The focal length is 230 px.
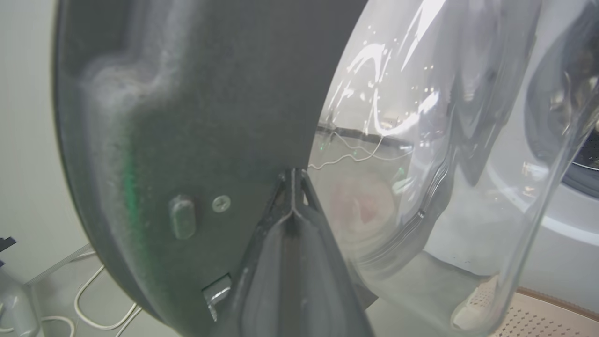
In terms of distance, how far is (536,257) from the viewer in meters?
0.42
